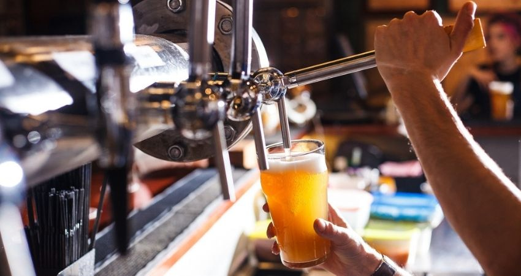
Camera distance of the metal tap lever seen at (363, 62)?
(a) 951 mm
(b) 1388 mm
a
Report the depth value at the plastic container seen at (407, 208).
(a) 1913 mm
(b) 3545 mm
(c) 6567 mm
a
Along the viewing direction, how far away is the beer foam head seen at (298, 162)?
(a) 721 mm
(b) 1131 mm
b
dist the metal tap lever seen at (363, 62) to the beer foam head seen at (298, 162)?
(a) 113 mm
(b) 28 mm
(c) 56 mm
(d) 229 mm
d
Tell which is farther away: the point at (41, 136) or the beer glass rim seen at (297, 154).
(a) the beer glass rim seen at (297, 154)
(b) the point at (41, 136)
a
How far from the camera would you say the point at (224, 48) is?
(a) 592 mm
(b) 201 mm
(c) 1015 mm
(d) 345 mm
c
